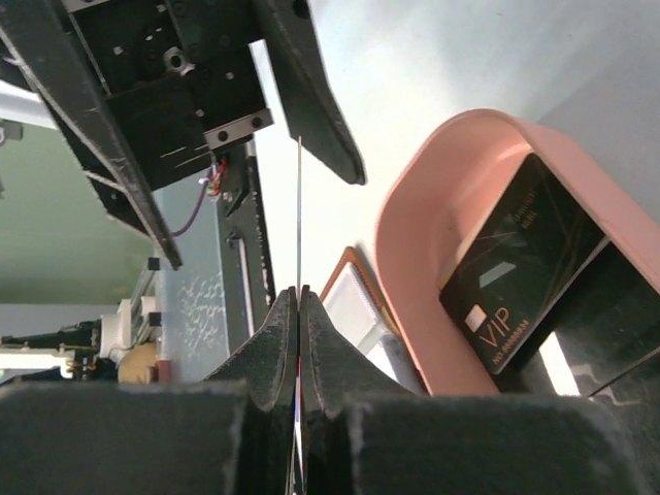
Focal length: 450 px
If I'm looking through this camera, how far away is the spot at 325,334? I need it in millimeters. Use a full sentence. The spot at 325,334 has a depth from the camera of 103mm.
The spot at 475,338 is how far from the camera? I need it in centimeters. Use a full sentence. The estimated depth of the spot at 475,338 from the camera is 21.0cm.
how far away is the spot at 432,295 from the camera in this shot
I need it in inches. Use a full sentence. From the viewpoint of this photo, the spot at 432,295 is 9.3in away.
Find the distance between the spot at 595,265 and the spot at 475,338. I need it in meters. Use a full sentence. A string stretched from the spot at 595,265 to the spot at 475,338 would measure 0.062m.
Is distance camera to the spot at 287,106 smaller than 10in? yes
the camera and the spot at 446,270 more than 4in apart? yes
